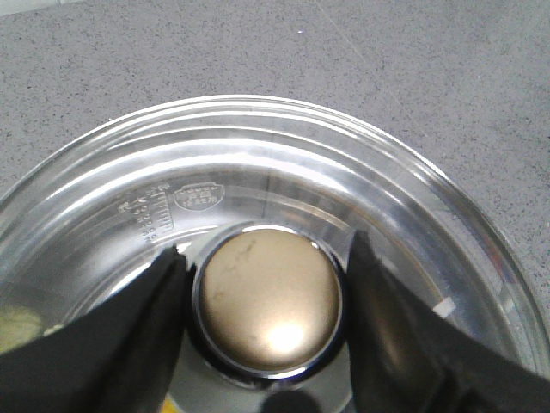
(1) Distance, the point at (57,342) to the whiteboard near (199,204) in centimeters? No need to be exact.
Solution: I can't find the whiteboard in this picture.
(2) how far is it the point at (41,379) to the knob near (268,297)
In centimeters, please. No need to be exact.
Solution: About 6 centimetres, straight-line.
